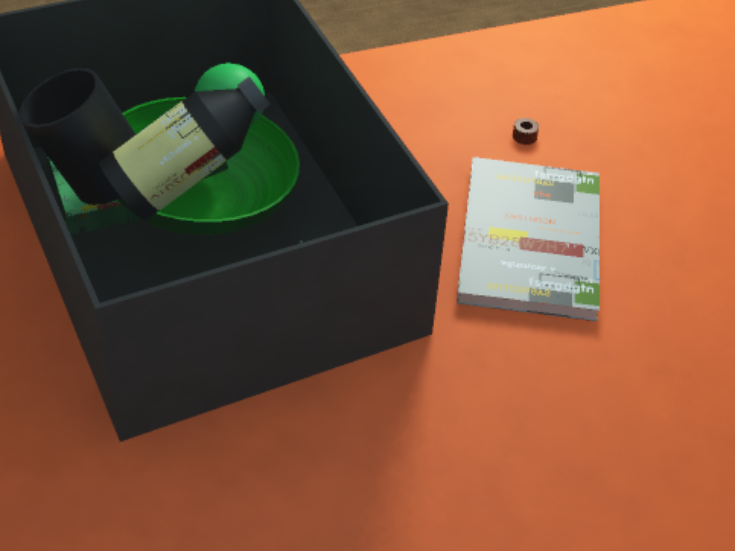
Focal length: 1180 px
Tell me the distance from the camera to the gear at 525,131. Report lengths in mm. Use a full sentence.
Measured from the camera, the gear at 525,131 is 1298 millimeters away.

Which is nearest the camera out of the mug at 78,131 and the book at 531,239? Use a full sentence.
Weighing the mug at 78,131 against the book at 531,239 for camera distance, the nearer is the mug.

How far is the bottle at 183,146 from me, looking through this camera in mm? Use a full sentence.
Measured from the camera, the bottle at 183,146 is 996 millimeters away.

how far the mug at 78,131 from the book at 531,239
Report lengths in mm. Use a full sentence.
The book at 531,239 lies at a distance from the mug at 78,131 of about 453 millimeters.

Please report the distance between the lens and pixel 224,388. Report lengths in mm. Use a full sentence.
The camera sees pixel 224,388 at a depth of 1029 millimeters.

Give me the depth of pixel 484,177. Report lengths in mm. Use a full sentence.
Along the camera's viewing axis, pixel 484,177 is 1244 millimeters out.

i need the depth for pixel 309,518
Report lengths in mm. Use a full sentence.
Measured from the camera, pixel 309,518 is 971 millimeters away.

